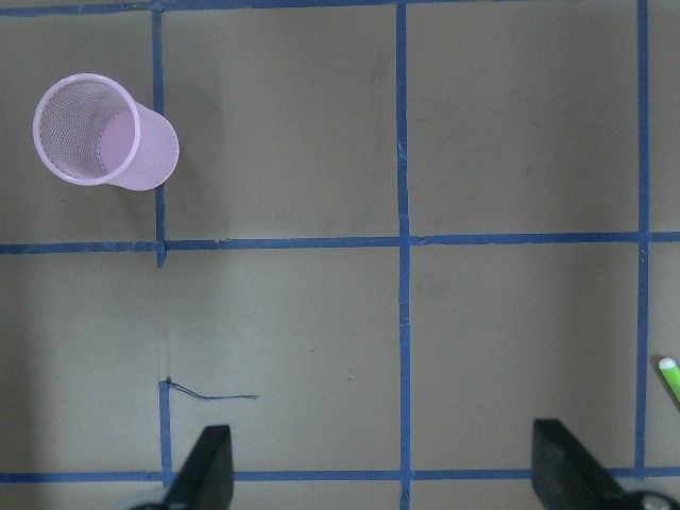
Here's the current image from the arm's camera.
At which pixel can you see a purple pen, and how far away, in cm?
no purple pen visible
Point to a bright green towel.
not in frame
